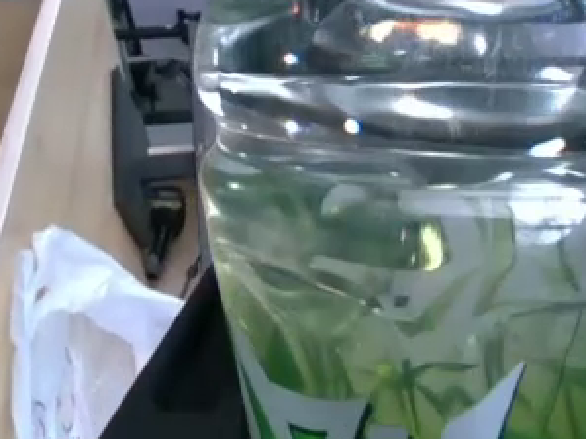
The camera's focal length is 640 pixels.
the spot at pixel (177,171) depth:
1096 mm
the spot at pixel (85,312) camera distance:
661 mm
range to the spot at pixel (159,253):
1116 mm
distance the spot at pixel (4,416) to the spot at pixel (159,253):
650 mm
